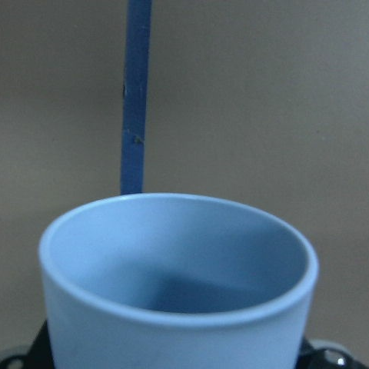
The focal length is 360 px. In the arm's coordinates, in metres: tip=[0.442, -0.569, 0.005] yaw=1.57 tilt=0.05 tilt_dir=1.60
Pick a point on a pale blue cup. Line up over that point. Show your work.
Pale blue cup: pixel (178, 300)
Going straight down, the gripper lands at: (160, 312)
Offset right in the picture ≈ 0.008 m
Offset up in the picture ≈ 0.005 m
Picture right, in the arm's axes = (cos(yaw), sin(yaw)) = (cos(1.57), sin(1.57)) = (0.001, 1.000)
Picture up, in the arm's axes = (-sin(yaw), cos(yaw)) = (-1.000, 0.001)
Move = offset right · picture right + offset up · picture up = 0.008 · (0.001, 1.000) + 0.005 · (-1.000, 0.001) = (-0.005, 0.008) m
Goal = tip + move = (0.442, -0.569) + (-0.005, 0.008) = (0.437, -0.561) m
Distance to move = √((-0.005)² + 0.008²) = 0.009 m
Lined up before moving (within 0.02 m)? 0.009 < 0.02, so yes
